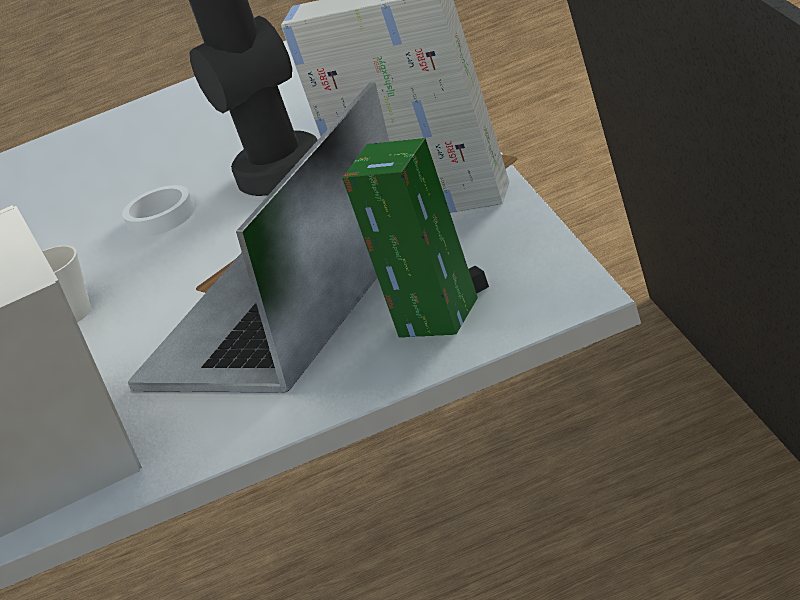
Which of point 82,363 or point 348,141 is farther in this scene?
point 348,141

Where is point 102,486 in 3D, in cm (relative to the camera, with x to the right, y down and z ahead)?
(-31.6, 19.8, 207.1)

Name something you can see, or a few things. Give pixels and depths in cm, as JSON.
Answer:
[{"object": "box", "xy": [411, 237], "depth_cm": 207.2}]

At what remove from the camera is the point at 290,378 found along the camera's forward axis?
2.127 metres

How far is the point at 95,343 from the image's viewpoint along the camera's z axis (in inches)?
93.20

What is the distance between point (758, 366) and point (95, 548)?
125.1 cm

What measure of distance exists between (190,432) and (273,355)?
4.93 inches

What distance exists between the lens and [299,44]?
7.536 feet

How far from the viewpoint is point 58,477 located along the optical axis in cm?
204.9

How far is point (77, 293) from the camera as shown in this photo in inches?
95.18

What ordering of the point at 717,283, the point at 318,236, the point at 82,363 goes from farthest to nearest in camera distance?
1. the point at 717,283
2. the point at 318,236
3. the point at 82,363

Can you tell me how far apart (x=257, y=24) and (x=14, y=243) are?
0.584m

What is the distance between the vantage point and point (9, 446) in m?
2.015

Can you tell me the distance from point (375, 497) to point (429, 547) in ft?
0.630

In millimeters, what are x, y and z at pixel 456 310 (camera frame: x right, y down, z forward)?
(62, 11, 2128)

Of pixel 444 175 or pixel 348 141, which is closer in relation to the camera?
pixel 348 141

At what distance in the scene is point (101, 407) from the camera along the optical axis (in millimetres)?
2037

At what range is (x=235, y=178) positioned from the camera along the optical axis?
2.609m
